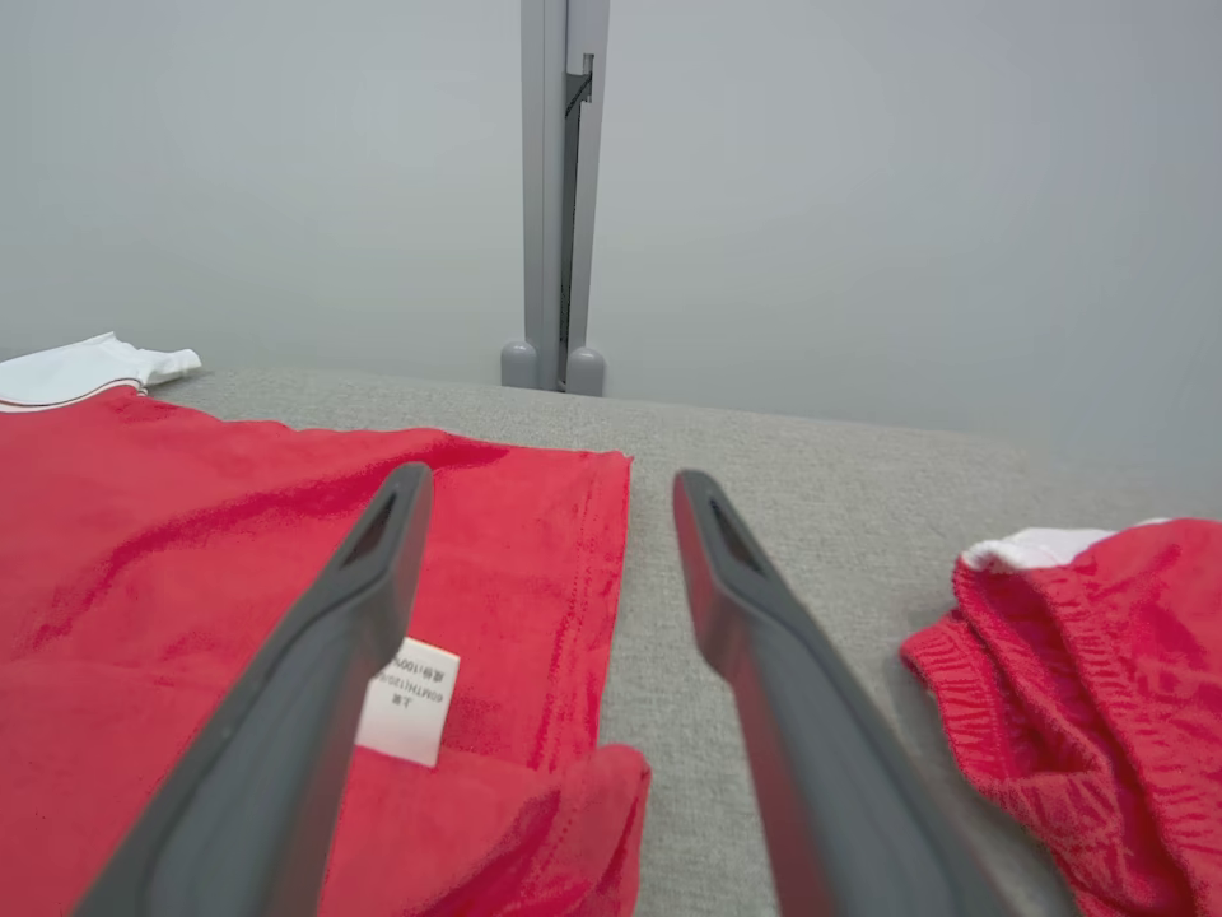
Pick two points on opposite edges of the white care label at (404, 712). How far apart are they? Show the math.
Actual size ≈ 3.1 cm
Endpoints: (393, 755), (423, 643)
Size in pixels = √((423 - 393)² + (755 - 643)²) = 116 px
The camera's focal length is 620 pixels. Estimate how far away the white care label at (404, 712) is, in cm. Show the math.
Depth = focal length · actual size / size in pixels = 620 · 3.1 / 116 = 16.6 cm
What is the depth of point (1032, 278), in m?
0.522
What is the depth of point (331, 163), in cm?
57.0
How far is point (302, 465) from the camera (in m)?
0.265
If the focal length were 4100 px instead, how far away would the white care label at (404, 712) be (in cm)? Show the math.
Depth = focal length · actual size / size in pixels = 4100 · 3.1 / 116 = 109.6 cm
